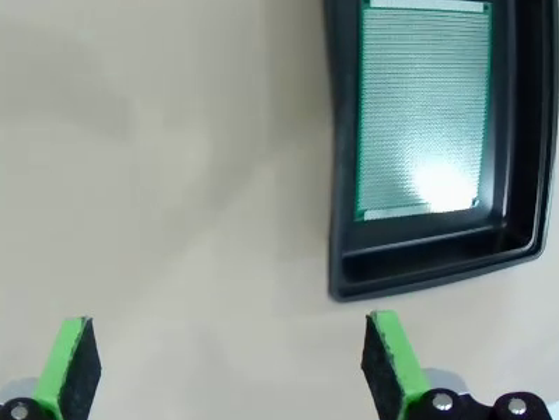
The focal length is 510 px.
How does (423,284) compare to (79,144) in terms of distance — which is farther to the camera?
(423,284)

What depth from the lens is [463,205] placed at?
29.0cm

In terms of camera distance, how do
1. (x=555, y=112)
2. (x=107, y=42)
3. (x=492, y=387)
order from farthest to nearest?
(x=492, y=387) → (x=555, y=112) → (x=107, y=42)

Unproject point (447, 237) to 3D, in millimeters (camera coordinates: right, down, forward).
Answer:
(102, 17, 293)

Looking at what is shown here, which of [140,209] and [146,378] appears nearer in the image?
[140,209]

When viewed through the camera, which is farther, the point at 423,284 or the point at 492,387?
the point at 492,387

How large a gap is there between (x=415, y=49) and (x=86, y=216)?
7.65 inches

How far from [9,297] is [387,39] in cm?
25.2

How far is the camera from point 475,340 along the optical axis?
0.335 m

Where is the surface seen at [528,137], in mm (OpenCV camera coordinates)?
(147, -39, 267)

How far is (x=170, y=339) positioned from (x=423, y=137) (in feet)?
0.607

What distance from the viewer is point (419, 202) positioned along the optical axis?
0.283 metres

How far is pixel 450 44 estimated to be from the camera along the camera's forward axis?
253 millimetres

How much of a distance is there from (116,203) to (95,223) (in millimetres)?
16

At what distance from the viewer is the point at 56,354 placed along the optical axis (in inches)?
4.58

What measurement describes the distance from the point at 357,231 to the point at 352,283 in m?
0.034

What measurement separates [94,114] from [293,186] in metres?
0.109

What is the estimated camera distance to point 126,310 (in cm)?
27.1

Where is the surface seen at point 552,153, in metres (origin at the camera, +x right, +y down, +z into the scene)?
(0.157, -0.029, 0.257)

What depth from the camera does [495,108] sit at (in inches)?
10.73

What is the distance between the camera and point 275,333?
296 millimetres

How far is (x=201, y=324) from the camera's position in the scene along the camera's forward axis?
0.284 m

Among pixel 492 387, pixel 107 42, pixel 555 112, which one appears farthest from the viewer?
pixel 492 387
